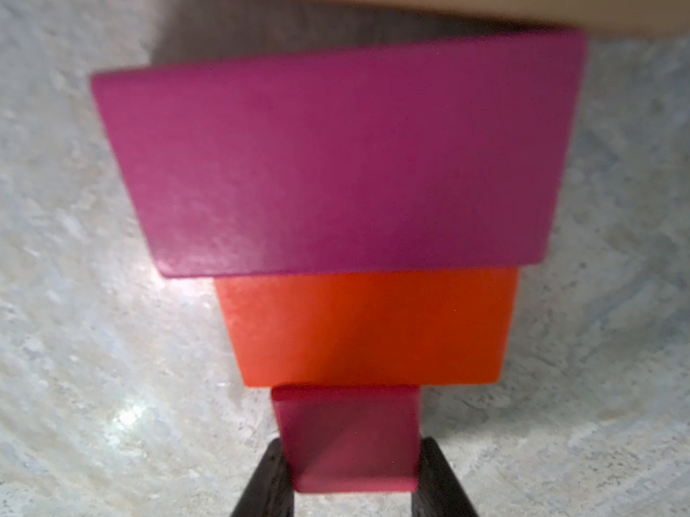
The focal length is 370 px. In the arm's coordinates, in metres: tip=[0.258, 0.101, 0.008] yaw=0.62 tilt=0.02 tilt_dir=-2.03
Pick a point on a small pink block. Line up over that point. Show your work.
Small pink block: at (347, 441)
Going straight down, the gripper lands at: (349, 486)
Offset right in the image ~ -0.001 m
Offset up in the image ~ 0.021 m
Image right, in the arm's axes = (cos(yaw), sin(yaw)) = (cos(0.62), sin(0.62)) = (0.814, 0.581)
Image up, in the arm's axes = (-sin(yaw), cos(yaw)) = (-0.581, 0.814)
Move = offset right * image right + offset up * image up = -0.001 * (0.814, 0.581) + 0.021 * (-0.581, 0.814) = (-0.013, 0.017) m
Target = tip + move = (0.258, 0.101) + (-0.013, 0.017) = (0.245, 0.118) m
Length of the move = sqrt((-0.013)**2 + 0.017**2) = 0.021 m
Lined up before the move (within 0.02 m)? 0.021 >= 0.02, so no
